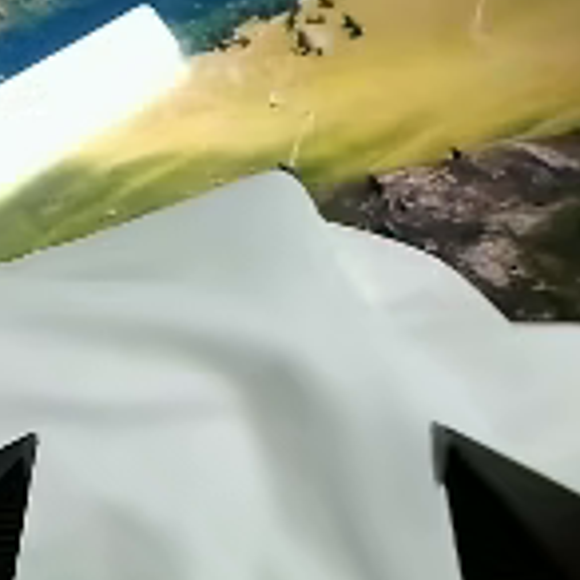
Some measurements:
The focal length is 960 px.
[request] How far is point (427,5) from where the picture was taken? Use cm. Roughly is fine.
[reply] 52 centimeters
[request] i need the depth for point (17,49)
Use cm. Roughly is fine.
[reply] 45 centimeters
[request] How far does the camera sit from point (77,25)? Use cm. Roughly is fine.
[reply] 46 centimeters
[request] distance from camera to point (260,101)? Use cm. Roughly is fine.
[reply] 48 centimeters
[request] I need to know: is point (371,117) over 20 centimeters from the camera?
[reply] yes
